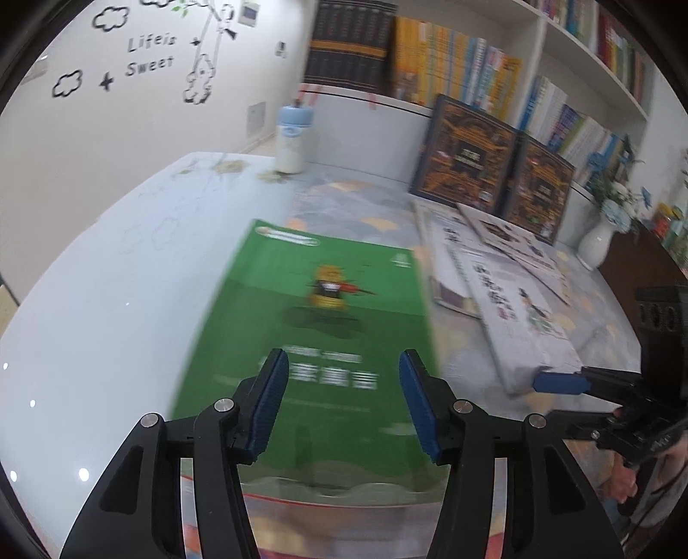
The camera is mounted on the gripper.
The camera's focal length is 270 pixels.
### The white books at (508, 301) is it farther from camera than the green book at (318, 327)? Reply YES or NO.
YES

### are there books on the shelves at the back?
yes, there are

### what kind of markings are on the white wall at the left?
it has black drawings like little clouds, along with the words "life is sweet".

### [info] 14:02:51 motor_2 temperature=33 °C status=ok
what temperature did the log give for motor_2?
the log gave 33 °C for motor_2.

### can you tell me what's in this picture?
a gripper is over a table with a big green book and some other books on it, with bookshelves behind and a decorated white wall to the left.

